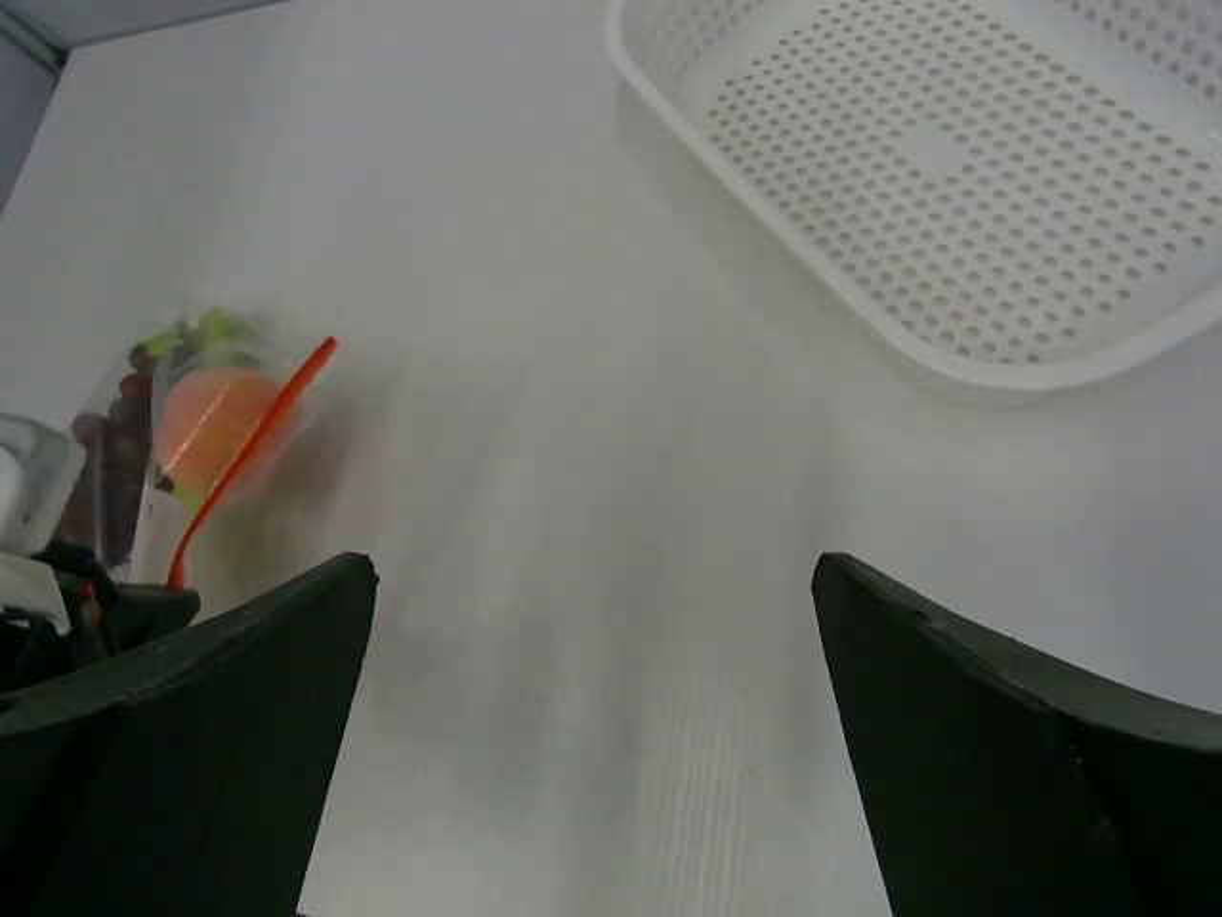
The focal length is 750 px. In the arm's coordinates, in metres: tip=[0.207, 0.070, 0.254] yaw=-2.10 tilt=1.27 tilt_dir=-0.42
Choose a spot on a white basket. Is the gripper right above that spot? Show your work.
White basket: at (995, 170)
Going straight down, the gripper lands at: (757, 679)
Offset right in the picture ~ 0.147 m
Offset up in the picture ~ 0.261 m
Picture right, in the arm's axes = (cos(yaw), sin(yaw)) = (cos(-2.10), sin(-2.10)) = (-0.505, -0.863)
Picture up, in the arm's axes = (-sin(yaw), cos(yaw)) = (0.863, -0.505)
Move = offset right * picture right + offset up * picture up = 0.147 * (-0.505, -0.863) + 0.261 * (0.863, -0.505) = (0.151, -0.259) m
Goal = tip + move = (0.207, 0.070) + (0.151, -0.259) = (0.358, -0.189) m
Length of the move = sqrt(0.151**2 + (-0.259)**2) = 0.300 m
Lined up (within 0.02 m)? 0.300 >= 0.02, so no
